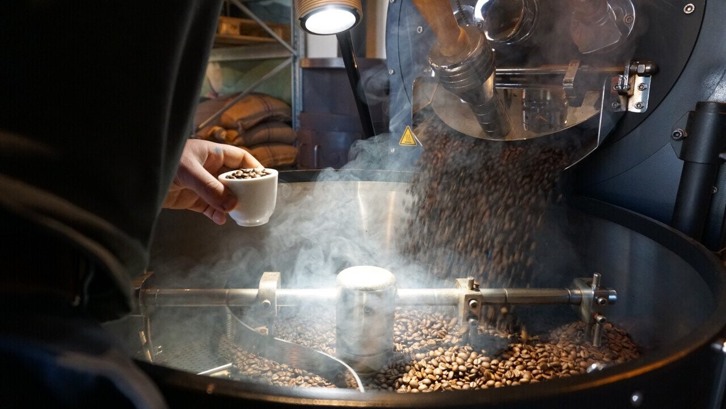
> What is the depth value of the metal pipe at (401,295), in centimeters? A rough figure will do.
87
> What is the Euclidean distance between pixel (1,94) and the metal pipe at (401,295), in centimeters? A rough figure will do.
55
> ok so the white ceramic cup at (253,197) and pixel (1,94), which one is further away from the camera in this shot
white ceramic cup at (253,197)
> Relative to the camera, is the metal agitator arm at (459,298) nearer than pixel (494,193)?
yes
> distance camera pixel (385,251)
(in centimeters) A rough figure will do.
118
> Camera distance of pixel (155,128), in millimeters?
491
